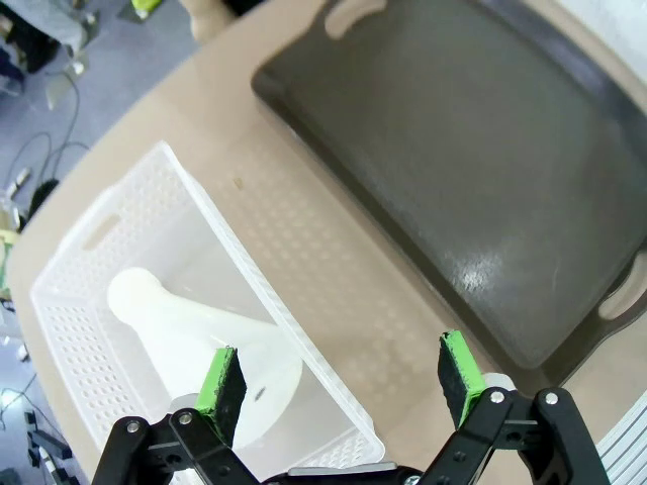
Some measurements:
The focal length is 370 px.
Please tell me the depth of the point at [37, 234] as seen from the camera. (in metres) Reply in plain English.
The point at [37, 234] is at a depth of 0.375 metres.
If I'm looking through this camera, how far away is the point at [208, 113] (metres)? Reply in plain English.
The distance between the lens and the point at [208, 113] is 0.354 metres.
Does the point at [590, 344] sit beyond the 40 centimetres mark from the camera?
nope
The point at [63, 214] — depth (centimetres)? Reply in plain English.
The distance from the camera to the point at [63, 214] is 37.0 centimetres.
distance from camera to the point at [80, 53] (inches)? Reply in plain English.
The point at [80, 53] sits 65.1 inches from the camera.
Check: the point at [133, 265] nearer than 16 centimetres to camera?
nope
